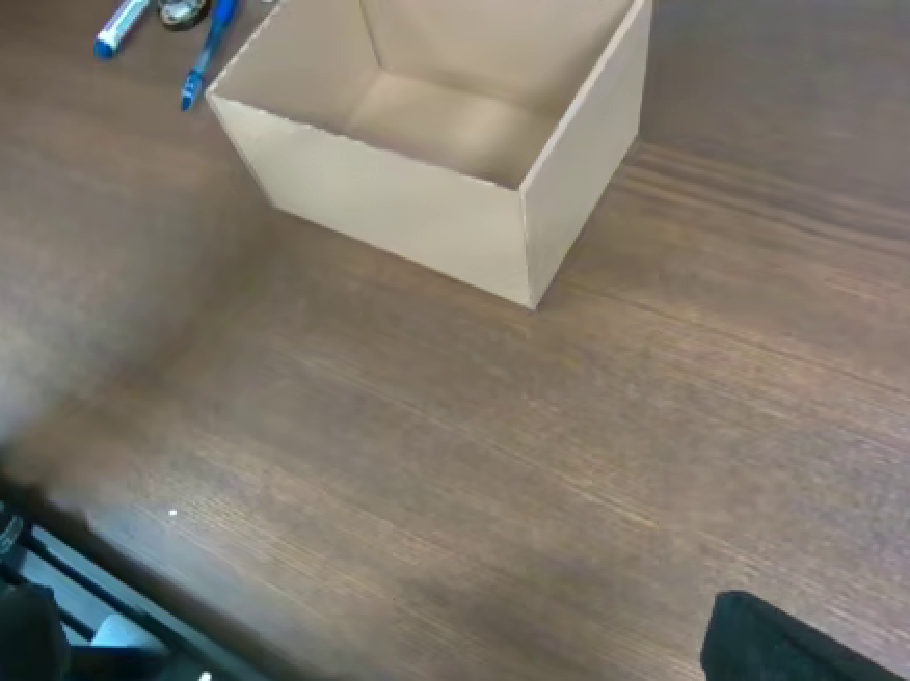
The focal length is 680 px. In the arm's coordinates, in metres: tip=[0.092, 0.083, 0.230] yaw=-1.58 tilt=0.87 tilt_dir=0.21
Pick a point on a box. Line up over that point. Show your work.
Box: at (426, 117)
Spot straight below the gripper: (518, 652)
Offset right in the picture ≈ -0.038 m
Offset up in the picture ≈ 0.333 m
Picture right, in the arm's axes = (cos(yaw), sin(yaw)) = (cos(-1.58), sin(-1.58)) = (-0.009, -1.000)
Picture up, in the arm's axes = (-sin(yaw), cos(yaw)) = (1.000, -0.009)
Move = offset right × picture right + offset up × picture up = -0.038 × (-0.009, -1.000) + 0.333 × (1.000, -0.009) = (0.333, 0.035) m
New position = tip + move = (0.092, 0.083) + (0.333, 0.035) = (0.425, 0.118) m
Distance to move = √(0.333² + 0.035²) = 0.335 m
Lined up already (within 0.02 m)? 0.335 ≥ 0.02, so no
